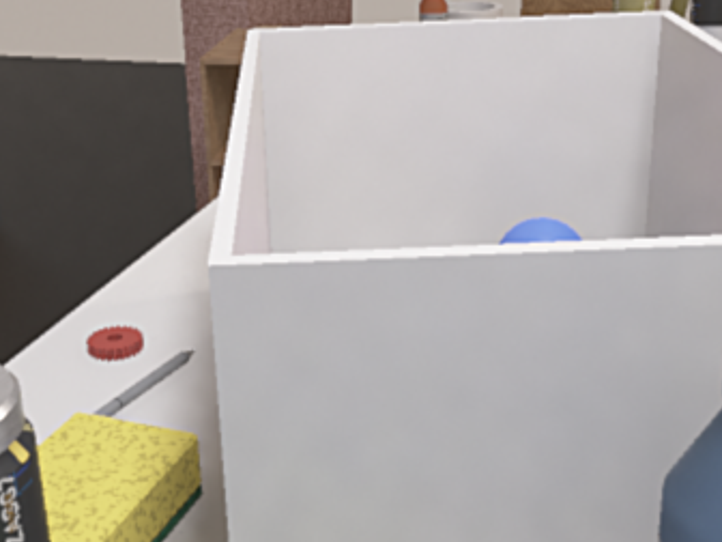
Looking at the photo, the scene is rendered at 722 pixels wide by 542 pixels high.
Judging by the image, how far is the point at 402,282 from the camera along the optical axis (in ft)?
1.24

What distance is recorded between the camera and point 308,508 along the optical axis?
0.41 metres

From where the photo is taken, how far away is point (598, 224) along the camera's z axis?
2.546 ft

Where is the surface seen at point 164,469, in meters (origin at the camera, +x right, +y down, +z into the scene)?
(-0.087, 0.088, 0.513)

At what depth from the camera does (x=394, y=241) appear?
77.3 centimetres

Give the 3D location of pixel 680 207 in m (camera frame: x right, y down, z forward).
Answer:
(0.189, -0.038, 0.706)

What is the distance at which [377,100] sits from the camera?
0.73 m

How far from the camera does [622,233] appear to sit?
779 mm

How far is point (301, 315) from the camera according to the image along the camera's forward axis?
0.38 meters

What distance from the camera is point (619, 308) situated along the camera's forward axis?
1.261 ft

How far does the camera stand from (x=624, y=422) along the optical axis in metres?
0.40

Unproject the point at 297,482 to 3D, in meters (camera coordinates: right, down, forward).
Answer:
(-0.022, 0.073, 0.403)
